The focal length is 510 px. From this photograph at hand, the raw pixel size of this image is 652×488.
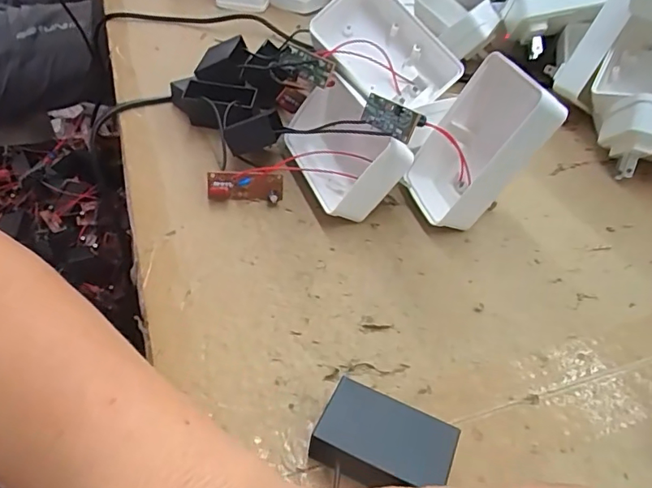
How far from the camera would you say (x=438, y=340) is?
241 millimetres

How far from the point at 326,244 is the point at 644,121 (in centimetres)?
22.0

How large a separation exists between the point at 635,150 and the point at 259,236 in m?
0.252

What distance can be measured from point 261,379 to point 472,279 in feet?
0.411

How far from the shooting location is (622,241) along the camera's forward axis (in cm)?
30.7

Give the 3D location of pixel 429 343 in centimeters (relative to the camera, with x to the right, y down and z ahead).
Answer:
(4.8, 4.7, 23.9)

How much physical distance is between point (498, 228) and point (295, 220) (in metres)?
0.124

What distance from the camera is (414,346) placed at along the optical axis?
0.237 meters

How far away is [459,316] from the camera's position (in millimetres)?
252

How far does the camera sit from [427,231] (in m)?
0.299

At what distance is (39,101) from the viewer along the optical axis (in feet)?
2.766

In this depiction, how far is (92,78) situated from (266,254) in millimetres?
718

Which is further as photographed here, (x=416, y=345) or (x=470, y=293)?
(x=470, y=293)

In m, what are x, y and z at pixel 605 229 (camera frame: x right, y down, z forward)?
(0.172, -0.009, 0.316)

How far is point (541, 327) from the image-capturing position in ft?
0.825

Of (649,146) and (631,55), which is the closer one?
(649,146)

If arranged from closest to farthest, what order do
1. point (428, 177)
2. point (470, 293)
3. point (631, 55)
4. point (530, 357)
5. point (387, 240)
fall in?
point (530, 357) < point (470, 293) < point (387, 240) < point (428, 177) < point (631, 55)

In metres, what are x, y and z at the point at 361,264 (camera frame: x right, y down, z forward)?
(0.019, 0.011, 0.274)

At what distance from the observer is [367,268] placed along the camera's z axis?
0.273 meters

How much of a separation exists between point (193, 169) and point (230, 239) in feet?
0.236

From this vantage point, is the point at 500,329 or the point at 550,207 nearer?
the point at 500,329

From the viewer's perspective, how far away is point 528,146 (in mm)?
268

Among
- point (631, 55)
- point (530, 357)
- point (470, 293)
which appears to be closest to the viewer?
point (530, 357)
